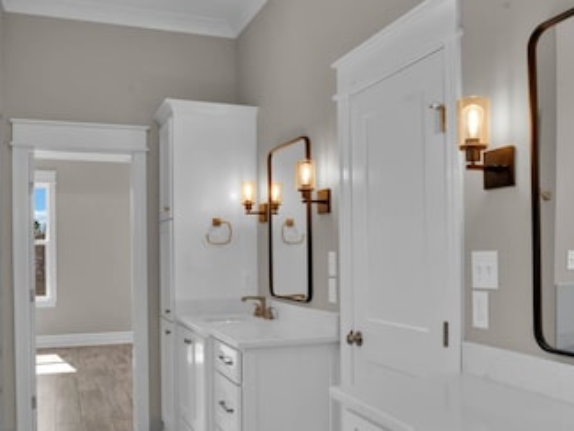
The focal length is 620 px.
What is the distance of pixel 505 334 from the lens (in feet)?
6.16

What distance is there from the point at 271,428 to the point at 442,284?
3.70 feet

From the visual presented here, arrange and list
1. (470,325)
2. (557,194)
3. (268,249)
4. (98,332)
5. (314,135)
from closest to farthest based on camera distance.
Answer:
1. (557,194)
2. (470,325)
3. (314,135)
4. (268,249)
5. (98,332)

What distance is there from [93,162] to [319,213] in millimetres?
5836

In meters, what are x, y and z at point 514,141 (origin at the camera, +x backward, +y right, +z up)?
(-1.87, 0.68, 0.22)

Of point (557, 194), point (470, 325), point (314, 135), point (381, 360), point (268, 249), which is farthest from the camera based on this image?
point (268, 249)

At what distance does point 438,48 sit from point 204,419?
2174 mm

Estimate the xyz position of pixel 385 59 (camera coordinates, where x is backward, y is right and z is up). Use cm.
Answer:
(-258, 40, 63)

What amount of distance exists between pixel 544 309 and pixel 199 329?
204 cm

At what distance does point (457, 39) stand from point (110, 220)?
23.2 feet

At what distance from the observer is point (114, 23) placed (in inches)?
177

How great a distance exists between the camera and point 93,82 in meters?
4.42

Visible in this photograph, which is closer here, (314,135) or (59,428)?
(314,135)

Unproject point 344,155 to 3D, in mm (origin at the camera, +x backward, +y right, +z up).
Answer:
(-2910, 267, 276)

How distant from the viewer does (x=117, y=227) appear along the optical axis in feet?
28.0

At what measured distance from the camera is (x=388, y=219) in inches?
99.8

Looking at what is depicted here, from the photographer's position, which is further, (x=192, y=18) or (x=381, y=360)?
(x=192, y=18)

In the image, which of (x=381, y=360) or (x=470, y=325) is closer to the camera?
(x=470, y=325)

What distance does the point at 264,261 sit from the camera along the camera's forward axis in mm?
3974

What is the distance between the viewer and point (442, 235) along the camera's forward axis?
2176 millimetres

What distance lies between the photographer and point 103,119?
4.43 metres

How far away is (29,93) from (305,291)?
2408mm

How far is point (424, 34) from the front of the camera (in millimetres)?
2348
